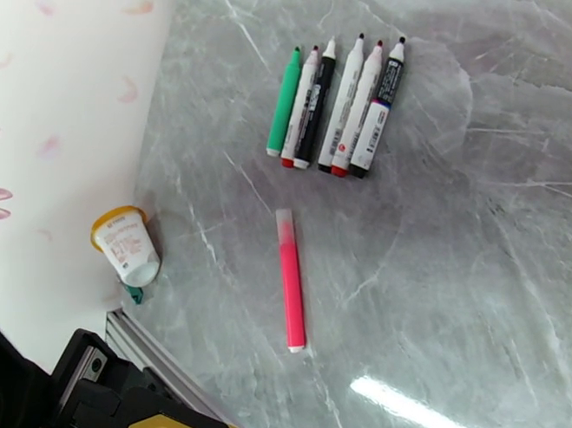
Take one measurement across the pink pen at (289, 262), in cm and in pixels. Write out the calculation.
Actual span ≈ 13.1 cm
Edges: (285, 209), (297, 351)
Span in the image = √((297 − 285)² + (351 − 209)²) = 143 px
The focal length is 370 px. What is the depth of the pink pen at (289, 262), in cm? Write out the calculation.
Distance from the camera = focal length × actual span / span in the image = 370 × 13.1 / 143 = 33.9 cm
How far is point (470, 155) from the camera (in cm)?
21.2
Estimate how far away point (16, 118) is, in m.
0.523
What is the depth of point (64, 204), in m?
0.632
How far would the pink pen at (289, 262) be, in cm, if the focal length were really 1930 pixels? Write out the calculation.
Distance from the camera = focal length × actual span / span in the image = 1930 × 13.1 / 143 = 176.8 cm
